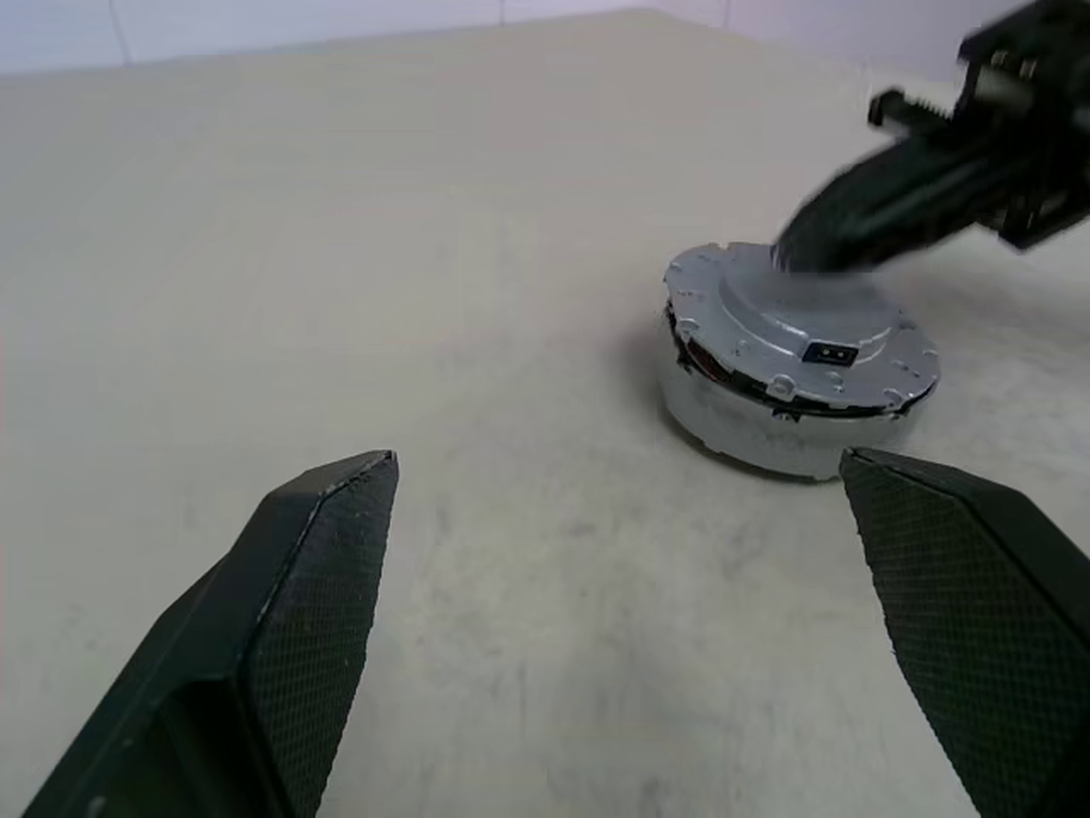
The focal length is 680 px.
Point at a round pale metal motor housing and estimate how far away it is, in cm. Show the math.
Location: (789, 370)
Edge pixels: (660, 323), (921, 407)
Apparent span = sqrt((921 - 660)^2 + (407 - 323)^2) = 274 px
Real span: about 8.0 cm
Depth = focal length * real span / apparent span = 680 * 8.0 / 274 = 19.9 cm
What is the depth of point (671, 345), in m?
0.214
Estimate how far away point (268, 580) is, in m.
0.064
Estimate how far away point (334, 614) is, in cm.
7.5
